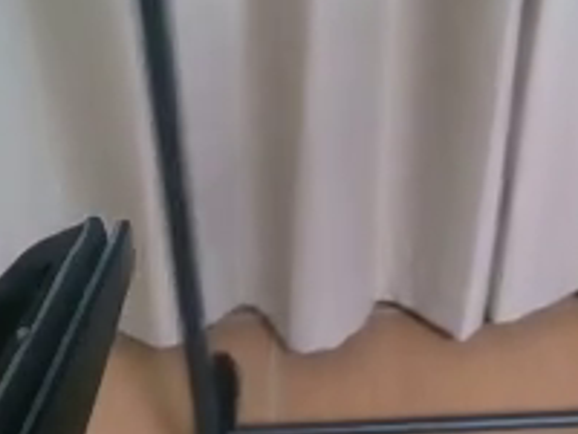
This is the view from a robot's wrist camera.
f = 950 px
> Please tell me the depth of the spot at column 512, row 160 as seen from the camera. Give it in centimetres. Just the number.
99.7
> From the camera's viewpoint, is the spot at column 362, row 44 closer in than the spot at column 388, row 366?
yes
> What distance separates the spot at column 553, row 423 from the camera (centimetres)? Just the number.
105.0
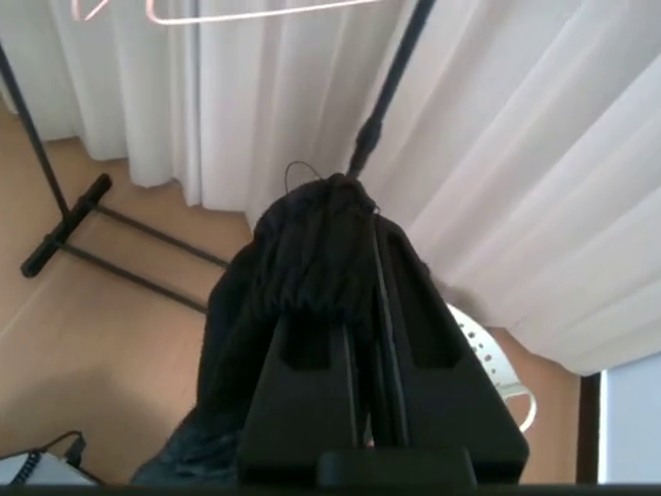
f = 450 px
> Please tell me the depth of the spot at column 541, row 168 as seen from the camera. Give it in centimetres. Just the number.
91.9
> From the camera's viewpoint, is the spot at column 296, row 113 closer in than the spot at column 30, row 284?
yes
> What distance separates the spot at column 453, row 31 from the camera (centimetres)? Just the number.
76.7
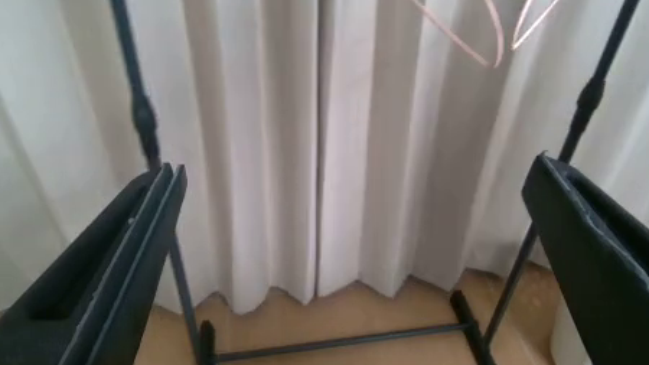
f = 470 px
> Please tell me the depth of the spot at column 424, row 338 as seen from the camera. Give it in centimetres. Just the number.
135.0
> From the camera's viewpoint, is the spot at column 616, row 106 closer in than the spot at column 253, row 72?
no
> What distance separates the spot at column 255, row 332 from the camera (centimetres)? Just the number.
134.5
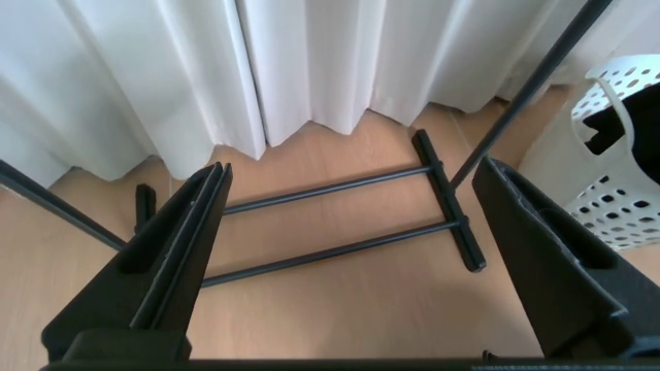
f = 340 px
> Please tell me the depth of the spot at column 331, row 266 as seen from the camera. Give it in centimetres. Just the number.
79.2
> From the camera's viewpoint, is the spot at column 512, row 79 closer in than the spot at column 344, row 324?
no
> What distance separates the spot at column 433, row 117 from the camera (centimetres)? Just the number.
101.9
